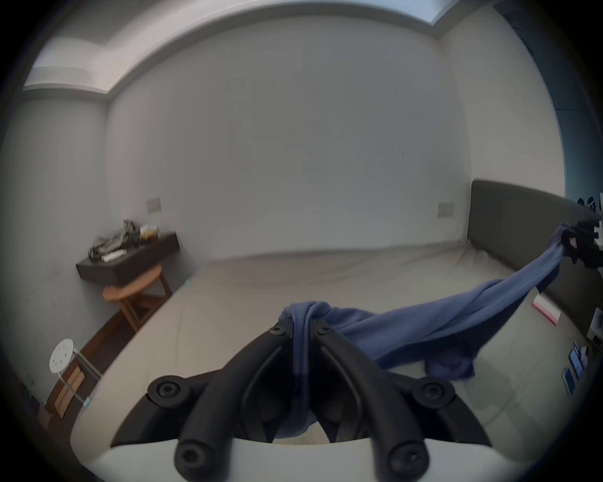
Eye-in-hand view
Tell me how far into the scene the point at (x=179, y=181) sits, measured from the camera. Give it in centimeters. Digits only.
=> 101.2
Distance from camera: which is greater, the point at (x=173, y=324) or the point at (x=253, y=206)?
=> point at (x=253, y=206)
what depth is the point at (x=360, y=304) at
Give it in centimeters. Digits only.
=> 64.4
